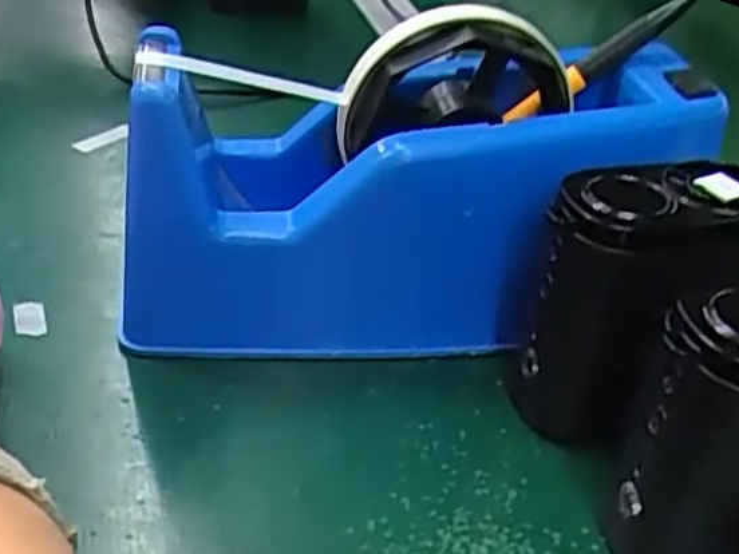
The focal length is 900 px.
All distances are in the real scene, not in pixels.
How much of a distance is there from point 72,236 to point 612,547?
24.7cm

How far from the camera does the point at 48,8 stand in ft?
1.71

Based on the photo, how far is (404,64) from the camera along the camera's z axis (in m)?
0.29

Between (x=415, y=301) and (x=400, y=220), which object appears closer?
(x=400, y=220)

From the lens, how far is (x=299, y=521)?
0.833 ft

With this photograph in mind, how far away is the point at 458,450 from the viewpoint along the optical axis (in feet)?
0.93

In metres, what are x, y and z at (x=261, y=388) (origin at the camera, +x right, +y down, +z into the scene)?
(-0.036, 0.037, 0.297)

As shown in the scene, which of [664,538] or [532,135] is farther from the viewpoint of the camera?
[532,135]

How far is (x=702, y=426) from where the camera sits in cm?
22.0

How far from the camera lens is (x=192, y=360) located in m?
0.30

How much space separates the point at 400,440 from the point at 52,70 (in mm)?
372

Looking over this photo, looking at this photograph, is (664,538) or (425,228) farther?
(425,228)

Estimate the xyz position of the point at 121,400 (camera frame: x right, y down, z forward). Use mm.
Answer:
(-79, 39, 284)

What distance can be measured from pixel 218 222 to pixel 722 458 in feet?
0.53

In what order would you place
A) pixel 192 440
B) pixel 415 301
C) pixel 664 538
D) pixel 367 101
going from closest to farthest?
pixel 664 538 → pixel 192 440 → pixel 367 101 → pixel 415 301

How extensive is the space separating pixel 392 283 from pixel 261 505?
0.380 ft

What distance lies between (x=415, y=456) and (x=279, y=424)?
0.04m

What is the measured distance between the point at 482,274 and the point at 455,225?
37mm

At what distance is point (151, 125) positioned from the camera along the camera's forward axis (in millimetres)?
257

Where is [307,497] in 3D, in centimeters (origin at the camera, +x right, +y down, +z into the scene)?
(-1.8, 6.4, 25.9)

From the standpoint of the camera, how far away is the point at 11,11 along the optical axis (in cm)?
51.5

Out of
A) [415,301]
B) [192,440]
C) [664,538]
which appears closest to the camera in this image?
[664,538]

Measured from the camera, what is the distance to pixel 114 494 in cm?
25.1
